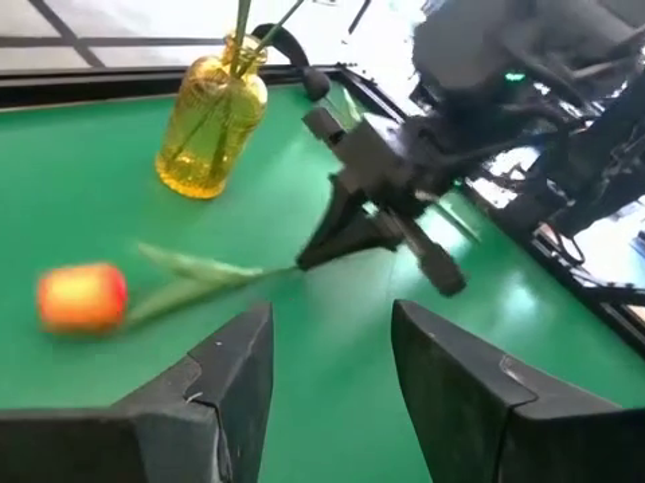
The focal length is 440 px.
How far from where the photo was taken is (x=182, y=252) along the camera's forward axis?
1.033 ft

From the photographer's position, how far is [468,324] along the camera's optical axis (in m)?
0.453

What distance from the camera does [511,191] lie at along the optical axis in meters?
0.685

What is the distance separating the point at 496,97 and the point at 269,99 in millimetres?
354

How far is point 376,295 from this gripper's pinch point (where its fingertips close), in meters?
0.300

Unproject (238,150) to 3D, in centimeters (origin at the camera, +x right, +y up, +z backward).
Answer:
(-6.8, 7.3, -34.6)

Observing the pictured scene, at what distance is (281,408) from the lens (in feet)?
0.909

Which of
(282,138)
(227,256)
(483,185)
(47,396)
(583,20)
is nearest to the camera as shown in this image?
(47,396)

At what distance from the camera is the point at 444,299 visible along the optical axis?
458 mm

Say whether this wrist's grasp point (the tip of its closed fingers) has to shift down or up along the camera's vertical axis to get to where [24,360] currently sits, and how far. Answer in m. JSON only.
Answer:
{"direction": "down", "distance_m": 0.042}

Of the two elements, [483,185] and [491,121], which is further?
[483,185]

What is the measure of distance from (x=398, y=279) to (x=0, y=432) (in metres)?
0.419

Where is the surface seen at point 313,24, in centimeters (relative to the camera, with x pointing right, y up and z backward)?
(-8.0, 182.2, -366.2)

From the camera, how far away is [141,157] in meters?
0.357

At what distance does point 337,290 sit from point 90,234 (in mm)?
201

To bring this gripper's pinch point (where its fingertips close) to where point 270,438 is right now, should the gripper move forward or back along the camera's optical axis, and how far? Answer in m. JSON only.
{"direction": "forward", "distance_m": 0.151}

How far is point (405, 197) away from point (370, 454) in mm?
173

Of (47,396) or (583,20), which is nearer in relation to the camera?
(47,396)

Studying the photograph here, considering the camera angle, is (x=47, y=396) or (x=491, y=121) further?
(x=491, y=121)

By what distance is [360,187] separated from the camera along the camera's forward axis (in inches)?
12.06

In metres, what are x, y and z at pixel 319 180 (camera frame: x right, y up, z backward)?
(-0.005, 0.067, -0.481)

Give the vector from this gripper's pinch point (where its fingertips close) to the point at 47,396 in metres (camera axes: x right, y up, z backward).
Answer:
(-0.142, -0.059, -0.099)

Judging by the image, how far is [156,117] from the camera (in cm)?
40.3

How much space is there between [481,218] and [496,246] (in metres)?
0.056

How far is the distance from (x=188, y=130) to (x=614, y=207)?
56.2 cm

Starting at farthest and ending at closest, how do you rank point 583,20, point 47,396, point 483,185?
point 483,185
point 583,20
point 47,396

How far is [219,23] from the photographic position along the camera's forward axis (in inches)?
108.50
